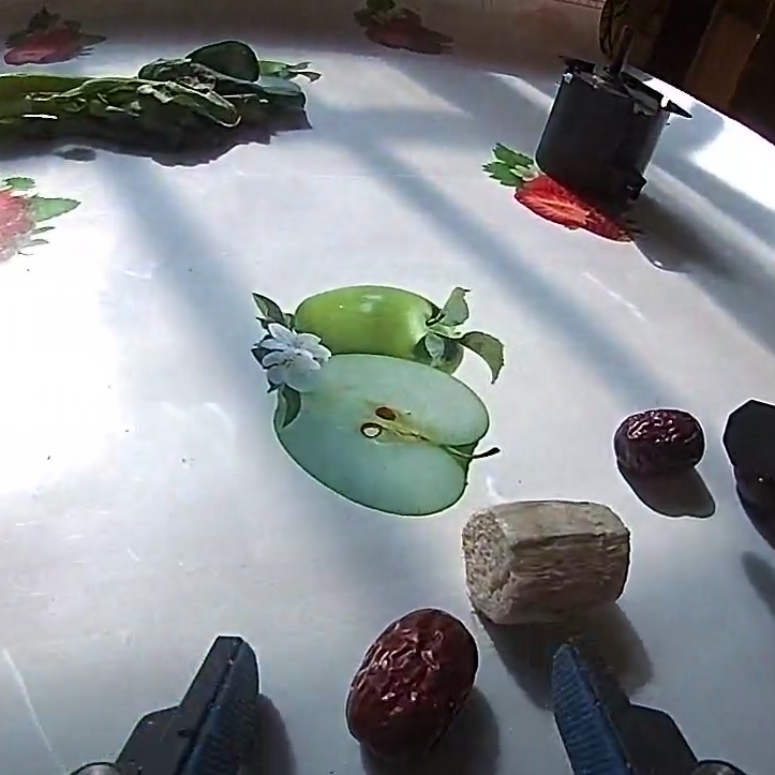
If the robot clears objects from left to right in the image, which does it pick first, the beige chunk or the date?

the date

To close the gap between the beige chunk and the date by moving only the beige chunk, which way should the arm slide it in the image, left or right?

left

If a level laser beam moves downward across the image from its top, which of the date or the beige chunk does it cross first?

the beige chunk

